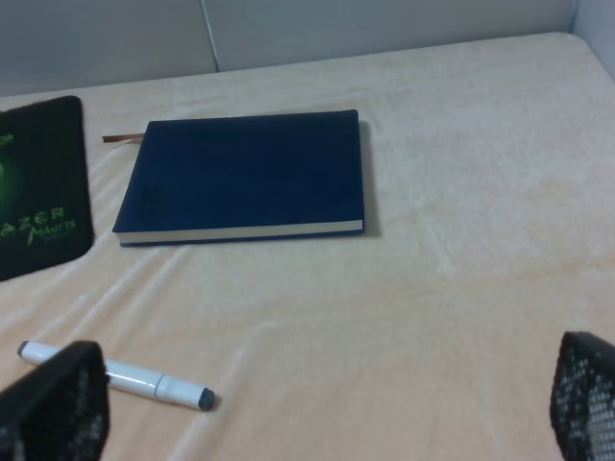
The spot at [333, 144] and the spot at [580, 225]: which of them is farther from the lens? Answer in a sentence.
I think the spot at [333, 144].
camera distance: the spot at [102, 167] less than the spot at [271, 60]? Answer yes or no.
Yes.
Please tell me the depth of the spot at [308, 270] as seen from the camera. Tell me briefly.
46.5 centimeters.
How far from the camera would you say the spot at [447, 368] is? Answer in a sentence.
That's 39.6 centimeters.
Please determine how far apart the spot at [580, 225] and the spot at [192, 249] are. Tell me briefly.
Best guess: 31.6 centimeters.
